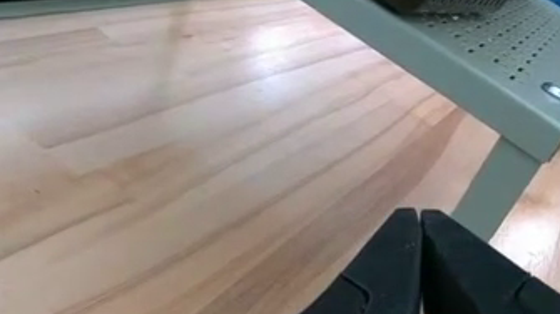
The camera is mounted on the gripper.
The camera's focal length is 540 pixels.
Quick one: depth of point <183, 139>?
33.6 cm
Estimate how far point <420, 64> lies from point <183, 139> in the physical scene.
20.2 cm
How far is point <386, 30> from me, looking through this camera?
16.3 cm
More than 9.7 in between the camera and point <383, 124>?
yes
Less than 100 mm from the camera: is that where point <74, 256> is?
no
